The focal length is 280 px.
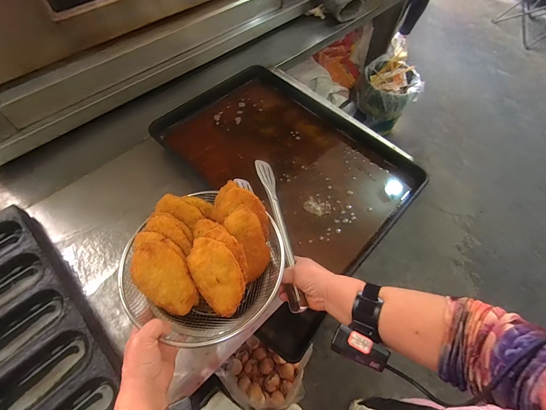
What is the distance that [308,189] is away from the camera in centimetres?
69.1

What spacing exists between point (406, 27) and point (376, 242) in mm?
2256

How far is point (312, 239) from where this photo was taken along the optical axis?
2.031 feet

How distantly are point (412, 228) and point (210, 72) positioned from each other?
3.901 feet

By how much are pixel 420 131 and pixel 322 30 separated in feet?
3.397

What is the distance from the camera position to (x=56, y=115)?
777mm

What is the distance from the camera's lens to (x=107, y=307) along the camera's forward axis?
1.815 ft

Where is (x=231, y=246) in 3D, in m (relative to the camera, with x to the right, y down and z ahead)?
(-0.063, 0.063, 0.432)

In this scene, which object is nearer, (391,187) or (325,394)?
(391,187)

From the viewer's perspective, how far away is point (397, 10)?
1416 mm

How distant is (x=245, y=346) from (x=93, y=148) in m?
0.780

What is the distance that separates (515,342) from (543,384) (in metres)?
0.047

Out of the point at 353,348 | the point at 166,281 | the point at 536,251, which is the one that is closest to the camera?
the point at 353,348

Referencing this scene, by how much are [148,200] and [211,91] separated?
375 mm

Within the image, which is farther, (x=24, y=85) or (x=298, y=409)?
(x=298, y=409)

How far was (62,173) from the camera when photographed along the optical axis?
77.4 centimetres

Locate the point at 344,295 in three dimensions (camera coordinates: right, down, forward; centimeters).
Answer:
(10.4, 13.1, 41.0)

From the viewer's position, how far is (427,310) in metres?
0.348

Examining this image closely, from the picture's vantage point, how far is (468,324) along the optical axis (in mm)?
313

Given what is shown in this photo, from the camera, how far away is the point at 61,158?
2.630ft

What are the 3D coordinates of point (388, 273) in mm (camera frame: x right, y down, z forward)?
(565, 336, 1388)

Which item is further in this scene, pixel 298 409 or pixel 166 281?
pixel 298 409

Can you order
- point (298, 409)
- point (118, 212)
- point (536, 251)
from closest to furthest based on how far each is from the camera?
point (118, 212) < point (298, 409) < point (536, 251)
